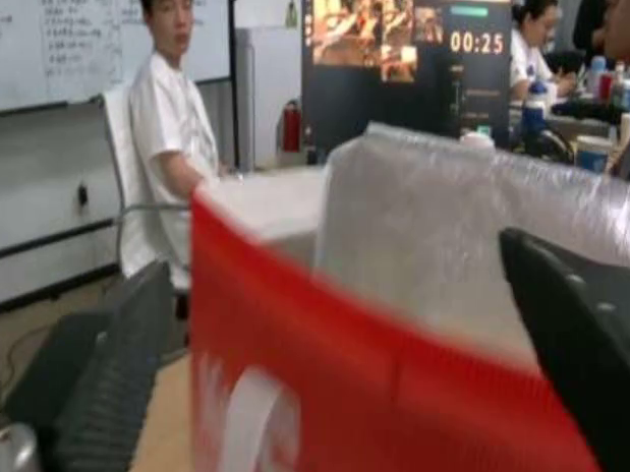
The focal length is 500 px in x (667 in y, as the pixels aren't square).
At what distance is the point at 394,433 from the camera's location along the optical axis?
0.142m

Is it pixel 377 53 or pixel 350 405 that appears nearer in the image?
pixel 350 405

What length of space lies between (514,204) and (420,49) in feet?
3.689

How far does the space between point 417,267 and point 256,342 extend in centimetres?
22.9

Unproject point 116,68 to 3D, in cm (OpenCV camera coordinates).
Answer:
(-97.0, -61.4, 236.5)

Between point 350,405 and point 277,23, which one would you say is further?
point 277,23

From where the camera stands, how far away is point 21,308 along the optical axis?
239.8 centimetres

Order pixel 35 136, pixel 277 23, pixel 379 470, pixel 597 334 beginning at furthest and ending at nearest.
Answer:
1. pixel 277 23
2. pixel 35 136
3. pixel 379 470
4. pixel 597 334

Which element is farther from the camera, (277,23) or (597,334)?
(277,23)

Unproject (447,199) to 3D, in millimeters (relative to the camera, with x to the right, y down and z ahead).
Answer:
(94, -20, 360)

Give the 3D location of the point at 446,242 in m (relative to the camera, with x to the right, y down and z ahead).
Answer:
(0.095, 0.003, 0.368)

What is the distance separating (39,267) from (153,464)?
2.239 meters

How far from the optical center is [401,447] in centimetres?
14.1

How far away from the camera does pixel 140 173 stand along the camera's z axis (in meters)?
1.646

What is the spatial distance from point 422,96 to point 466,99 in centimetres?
13.6

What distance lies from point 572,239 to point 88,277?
2.686m

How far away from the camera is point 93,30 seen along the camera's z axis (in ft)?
7.389

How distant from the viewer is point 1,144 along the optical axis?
2.195m

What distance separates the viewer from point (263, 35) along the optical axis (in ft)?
9.638

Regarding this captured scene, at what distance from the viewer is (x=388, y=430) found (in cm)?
14.3

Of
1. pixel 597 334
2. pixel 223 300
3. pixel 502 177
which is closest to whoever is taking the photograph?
pixel 597 334

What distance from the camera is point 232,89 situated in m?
2.972

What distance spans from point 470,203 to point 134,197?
1456 millimetres
